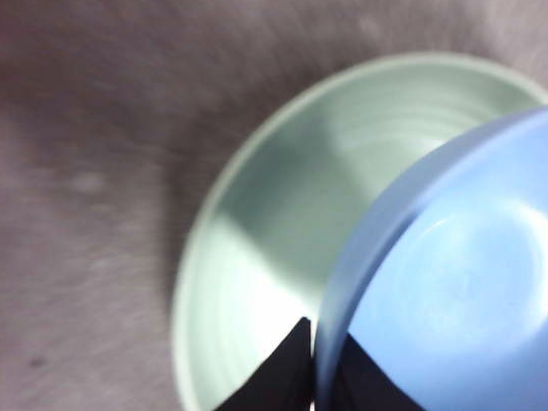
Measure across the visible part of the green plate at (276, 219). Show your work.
Actual size ~ 15.2 cm
Opposite edges: (172, 328), (468, 56)
Size in pixels = sqrt((468 - 172)**2 + (328 - 56)**2) = 402 px
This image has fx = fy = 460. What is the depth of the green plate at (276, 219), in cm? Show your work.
Depth = focal length * actual size / size in pixels = 460 * 15.2 / 402 = 17.4 cm
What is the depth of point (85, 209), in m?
0.169
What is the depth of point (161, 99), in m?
0.172
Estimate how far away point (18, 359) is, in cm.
17.0
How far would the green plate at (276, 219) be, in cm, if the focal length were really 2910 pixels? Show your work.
Depth = focal length * actual size / size in pixels = 2910 * 15.2 / 402 = 110.0 cm
